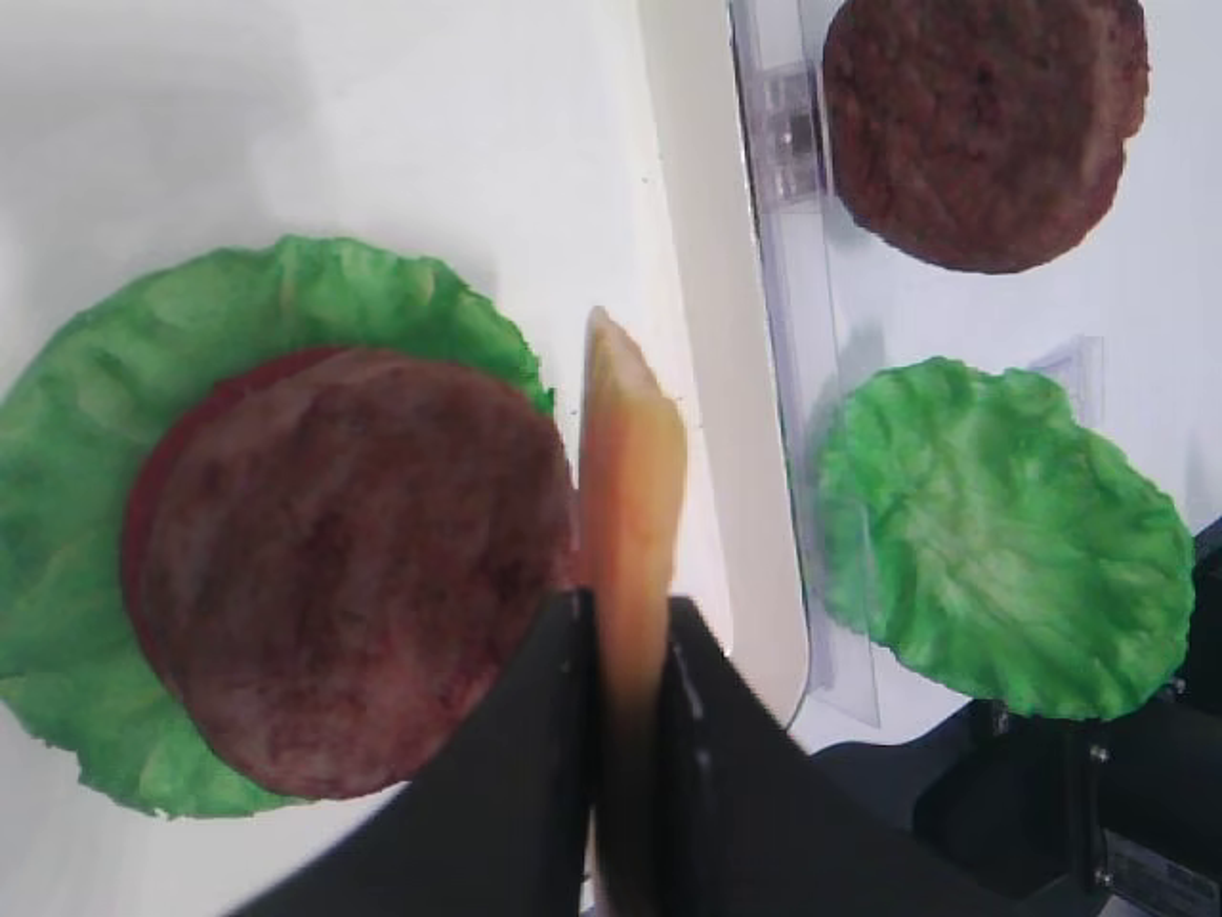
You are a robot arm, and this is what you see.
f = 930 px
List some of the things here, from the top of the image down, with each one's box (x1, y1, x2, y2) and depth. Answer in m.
- brown burger patty: [823, 0, 1148, 273], 0.237 m
- clear plastic tray: [729, 0, 1222, 741], 0.391 m
- green lettuce leaf: [0, 237, 552, 818], 0.166 m
- red tomato slice: [120, 348, 344, 667], 0.166 m
- brown burger patty: [141, 350, 573, 799], 0.177 m
- green lettuce leaf: [815, 359, 1193, 718], 0.285 m

